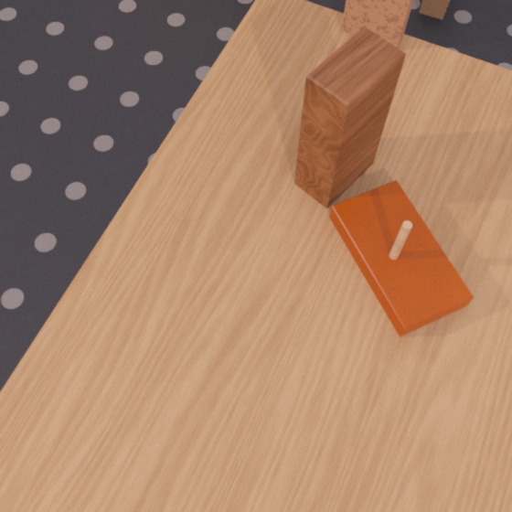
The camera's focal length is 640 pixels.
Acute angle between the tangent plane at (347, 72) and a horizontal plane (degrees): 0°
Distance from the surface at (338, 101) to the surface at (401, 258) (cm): 8.8 centimetres
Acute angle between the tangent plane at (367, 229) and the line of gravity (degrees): 90°
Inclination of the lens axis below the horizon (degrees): 64°
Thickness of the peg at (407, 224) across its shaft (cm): 0.4 centimetres
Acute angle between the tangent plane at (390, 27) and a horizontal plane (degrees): 90°
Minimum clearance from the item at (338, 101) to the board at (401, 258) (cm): 0.4 centimetres
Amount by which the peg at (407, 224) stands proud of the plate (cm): 3.1 centimetres
